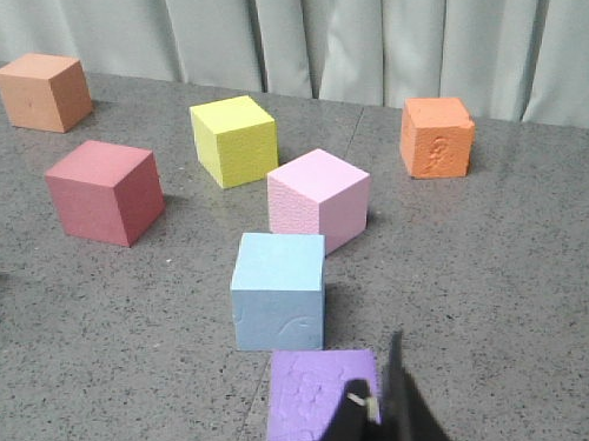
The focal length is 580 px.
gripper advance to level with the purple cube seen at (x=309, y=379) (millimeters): 177
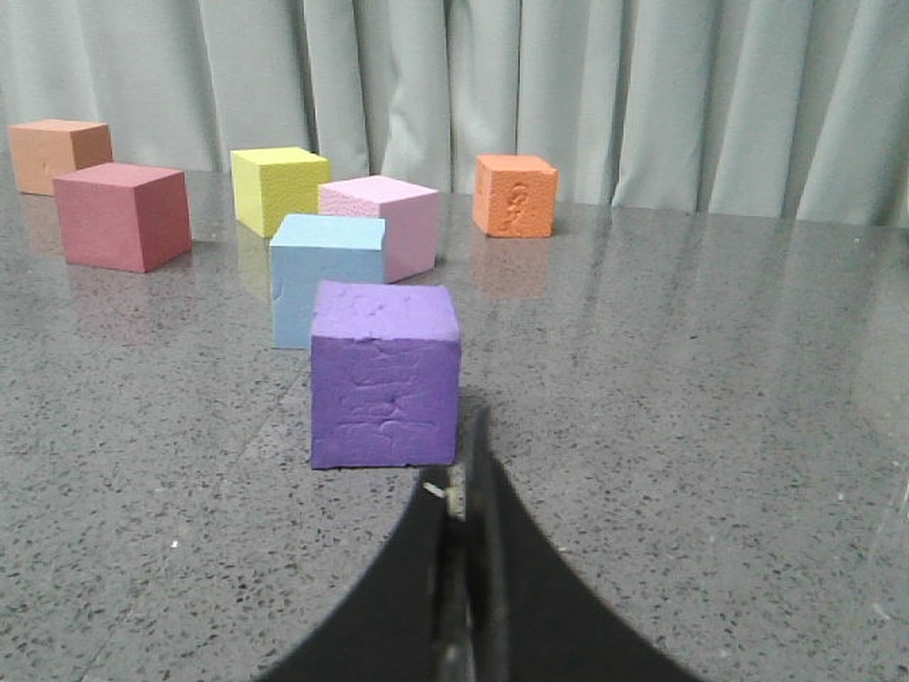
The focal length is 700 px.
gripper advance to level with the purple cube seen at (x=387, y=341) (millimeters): 148
